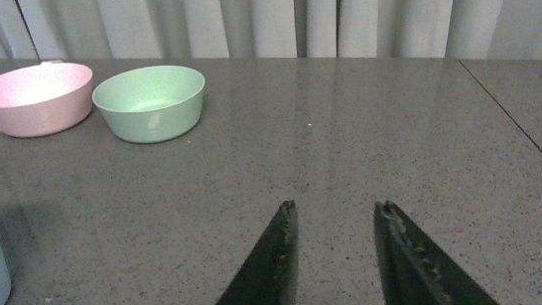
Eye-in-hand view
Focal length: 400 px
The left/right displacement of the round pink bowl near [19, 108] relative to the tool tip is 28.1 cm to the left.
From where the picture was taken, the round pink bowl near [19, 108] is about 39.3 cm away.
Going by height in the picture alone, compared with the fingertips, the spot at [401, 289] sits lower.
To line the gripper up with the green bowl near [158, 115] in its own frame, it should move 13.8 cm to the left and 11.9 cm down.
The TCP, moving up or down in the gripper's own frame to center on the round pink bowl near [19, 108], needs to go 11.7 cm down.
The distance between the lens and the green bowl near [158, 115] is 38.5 cm.
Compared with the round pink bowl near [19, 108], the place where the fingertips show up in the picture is lower.
